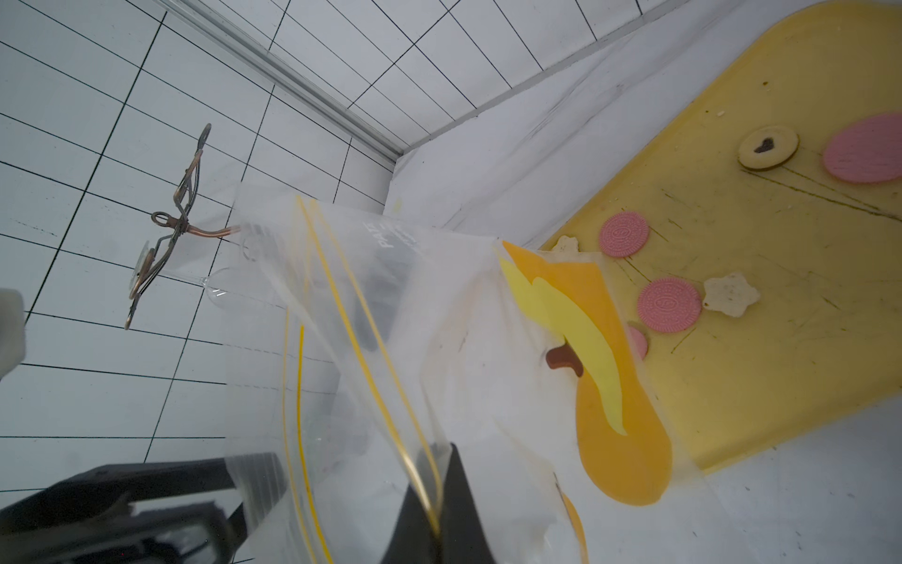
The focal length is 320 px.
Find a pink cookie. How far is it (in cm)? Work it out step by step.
Position in the image: (668, 306)
Endpoints: (669, 278), (669, 332)
Size in pixels = 332 − 278 = 54 px
Real size ≈ 4.1 cm
Distance from the camera = focal length × real size ÷ size in pixels = 320 × 4.1 ÷ 54 = 24.3 cm
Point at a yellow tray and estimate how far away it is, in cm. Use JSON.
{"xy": [759, 377], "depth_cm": 20.6}
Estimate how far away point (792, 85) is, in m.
0.23
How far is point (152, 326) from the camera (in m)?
0.48
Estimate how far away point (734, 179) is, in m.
0.25
